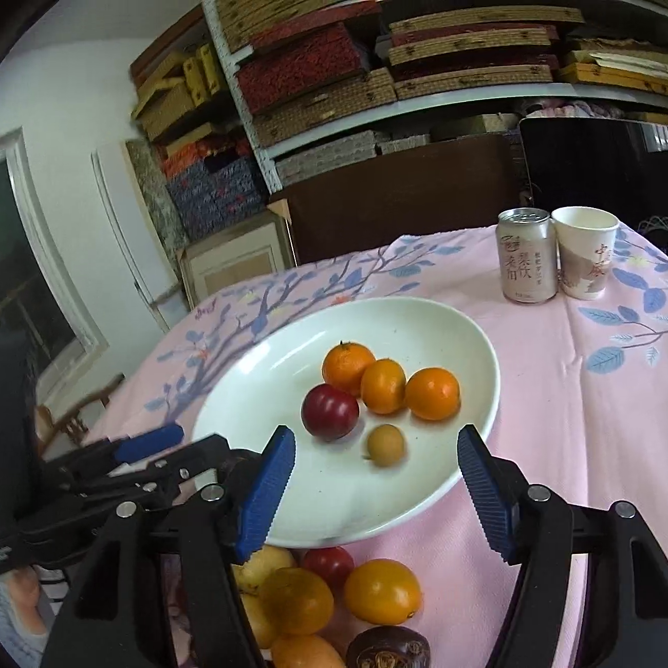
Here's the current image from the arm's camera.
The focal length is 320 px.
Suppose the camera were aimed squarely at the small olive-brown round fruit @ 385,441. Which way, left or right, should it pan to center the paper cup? right
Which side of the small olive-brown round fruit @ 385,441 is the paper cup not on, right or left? left
